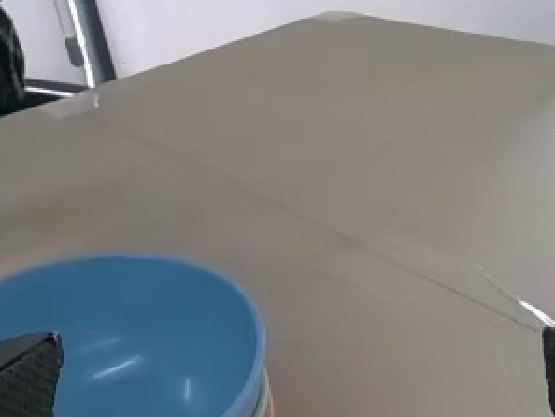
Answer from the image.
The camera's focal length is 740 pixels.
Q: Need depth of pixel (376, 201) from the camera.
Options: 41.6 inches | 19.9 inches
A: 19.9 inches
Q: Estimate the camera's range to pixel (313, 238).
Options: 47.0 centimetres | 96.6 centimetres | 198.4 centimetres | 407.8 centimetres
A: 47.0 centimetres
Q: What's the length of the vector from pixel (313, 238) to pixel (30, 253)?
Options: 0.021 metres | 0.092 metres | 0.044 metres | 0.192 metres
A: 0.192 metres
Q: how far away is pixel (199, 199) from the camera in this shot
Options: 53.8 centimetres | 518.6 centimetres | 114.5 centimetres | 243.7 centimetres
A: 53.8 centimetres
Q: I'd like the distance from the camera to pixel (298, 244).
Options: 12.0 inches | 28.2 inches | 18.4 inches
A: 18.4 inches
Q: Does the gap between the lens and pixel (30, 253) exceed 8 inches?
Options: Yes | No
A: Yes
